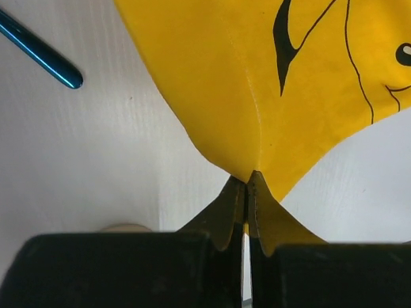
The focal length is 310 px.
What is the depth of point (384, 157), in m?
0.309
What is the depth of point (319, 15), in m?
0.197
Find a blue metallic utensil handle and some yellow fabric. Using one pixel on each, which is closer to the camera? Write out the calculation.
Blue metallic utensil handle: at (31, 43), depth ≈ 15.2 cm
Yellow fabric: at (304, 50), depth ≈ 20.6 cm
Compare the depths: 15.2 < 20.6
Closer: blue metallic utensil handle
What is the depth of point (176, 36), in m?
0.171
